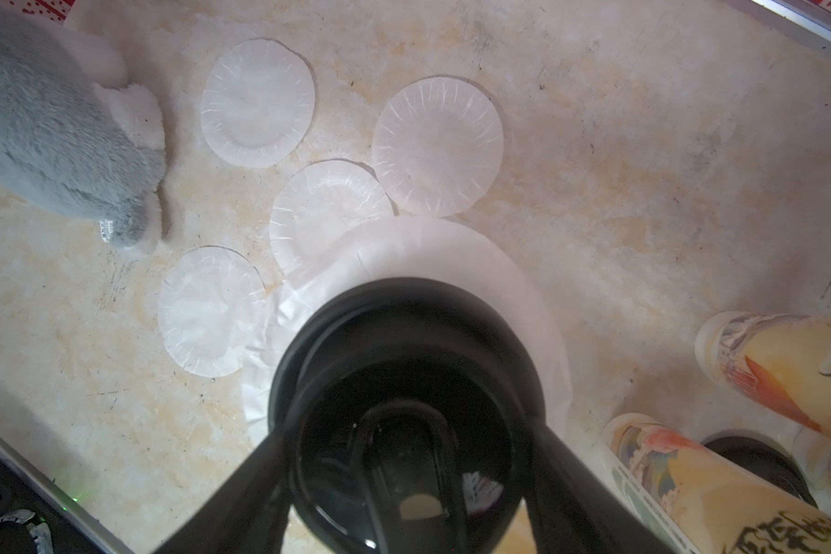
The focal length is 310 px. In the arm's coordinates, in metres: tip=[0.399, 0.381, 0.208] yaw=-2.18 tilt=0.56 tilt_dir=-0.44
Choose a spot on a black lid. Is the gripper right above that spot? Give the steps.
Black lid: pixel (405, 335)
Spot straight below the gripper: (407, 449)
Gap right in the picture ≈ 0.000 m
Gap up in the picture ≈ 0.033 m
Picture right, in the arm's axes = (cos(yaw), sin(yaw)) = (cos(-2.18), sin(-2.18)) = (-0.572, -0.820)
Picture up, in the arm's axes = (-sin(yaw), cos(yaw)) = (0.820, -0.572)
Move = gap right × picture right + gap up × picture up = 0.000 × (-0.572, -0.820) + 0.033 × (0.820, -0.572) = (0.027, -0.019) m
Goal = tip + move = (0.399, 0.381) + (0.027, -0.019) = (0.426, 0.362) m
Length of the move = √(0.027² + (-0.019)²) = 0.033 m
Lined up (within 0.02 m)? 0.033 ≥ 0.02, so no
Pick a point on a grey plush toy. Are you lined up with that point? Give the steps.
Grey plush toy: pixel (45, 135)
Spot straight below the gripper: (407, 449)
Gap right in the picture ≈ -0.279 m
Gap up in the picture ≈ 0.154 m
Picture right, in the arm's axes = (cos(yaw), sin(yaw)) = (cos(-2.18), sin(-2.18)) = (-0.572, -0.820)
Picture up, in the arm's axes = (-sin(yaw), cos(yaw)) = (0.820, -0.572)
Move = gap right × picture right + gap up × picture up = -0.279 × (-0.572, -0.820) + 0.154 × (0.820, -0.572) = (0.286, 0.141) m
Goal = tip + move = (0.399, 0.381) + (0.286, 0.141) = (0.685, 0.522) m
Length of the move = √(0.286² + 0.141²) = 0.319 m
Lined up (within 0.02 m)? 0.319 ≥ 0.02, so no
